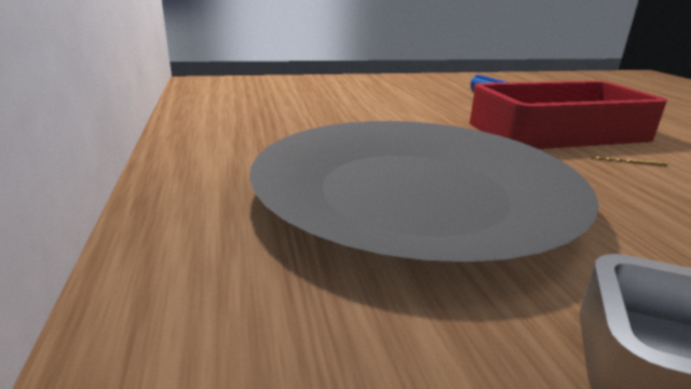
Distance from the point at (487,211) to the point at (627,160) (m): 0.19 m
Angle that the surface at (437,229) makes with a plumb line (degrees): 90 degrees
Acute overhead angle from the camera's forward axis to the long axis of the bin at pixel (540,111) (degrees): 75 degrees
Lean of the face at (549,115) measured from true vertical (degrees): 0 degrees
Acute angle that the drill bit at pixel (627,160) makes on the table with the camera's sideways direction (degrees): 10 degrees
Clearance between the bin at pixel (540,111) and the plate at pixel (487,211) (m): 0.03 m
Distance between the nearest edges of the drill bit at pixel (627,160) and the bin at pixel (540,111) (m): 0.03 m
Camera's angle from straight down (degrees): 64 degrees
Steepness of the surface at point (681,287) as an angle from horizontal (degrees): 90 degrees
